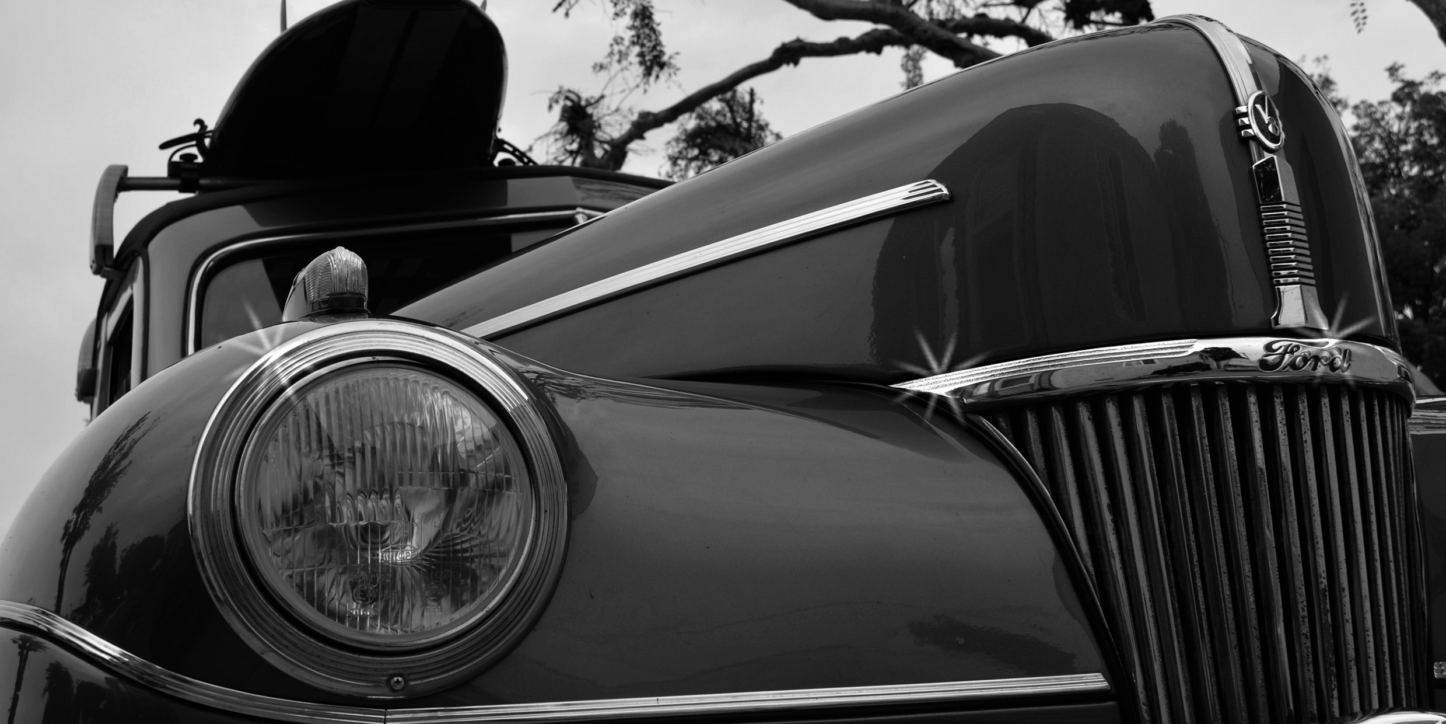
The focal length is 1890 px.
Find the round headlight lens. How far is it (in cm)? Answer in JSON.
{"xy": [384, 504], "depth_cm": 110.0}
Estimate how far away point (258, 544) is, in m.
1.076
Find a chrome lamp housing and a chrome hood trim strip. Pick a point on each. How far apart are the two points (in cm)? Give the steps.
Chrome lamp housing: at (379, 508), depth ≈ 109.8 cm
Chrome hood trim strip: at (1176, 368), depth ≈ 128.7 cm
Gap across the image ≈ 51.5 cm
Depth gap = 128.7 − 109.8 = 18.9 cm
Straight-line distance = √(gap across the image² + depth gap²) = √(51.5² + 18.9²) = 54.9 cm
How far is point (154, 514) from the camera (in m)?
1.100
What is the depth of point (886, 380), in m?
1.378
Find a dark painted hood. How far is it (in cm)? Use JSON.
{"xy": [978, 264], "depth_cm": 137.1}
